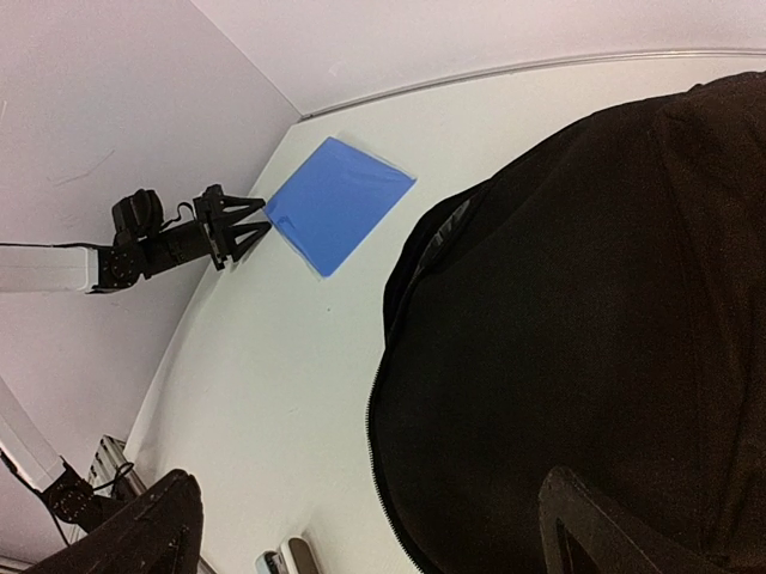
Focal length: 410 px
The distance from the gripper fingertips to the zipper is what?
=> 227 mm.
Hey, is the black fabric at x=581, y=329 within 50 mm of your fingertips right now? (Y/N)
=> N
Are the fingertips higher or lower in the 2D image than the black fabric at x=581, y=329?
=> Lower.
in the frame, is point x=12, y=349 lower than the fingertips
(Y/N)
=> N.
